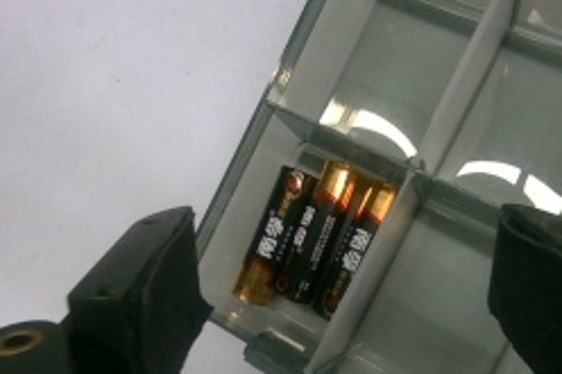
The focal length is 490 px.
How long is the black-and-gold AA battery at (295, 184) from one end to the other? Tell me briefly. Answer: The longest measurement of the black-and-gold AA battery at (295, 184) is around 4.8 cm.
